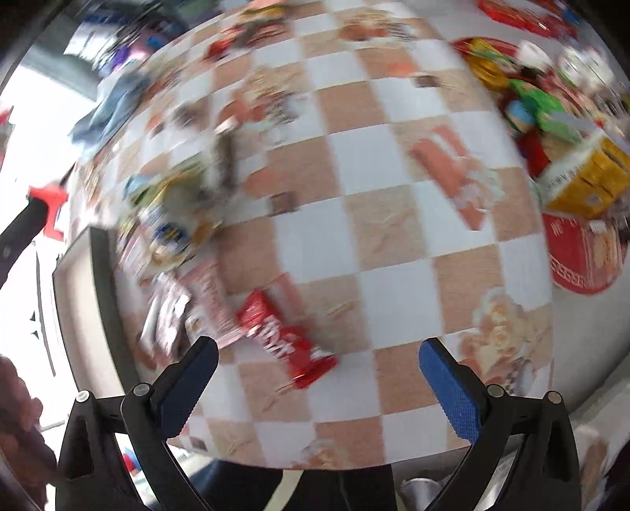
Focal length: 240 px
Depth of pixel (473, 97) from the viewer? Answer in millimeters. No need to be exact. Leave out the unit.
176
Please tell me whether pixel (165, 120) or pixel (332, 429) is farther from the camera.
pixel (165, 120)
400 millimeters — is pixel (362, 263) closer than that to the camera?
yep
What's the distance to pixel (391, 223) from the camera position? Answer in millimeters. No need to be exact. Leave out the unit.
199
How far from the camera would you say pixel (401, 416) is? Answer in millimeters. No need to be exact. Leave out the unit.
195
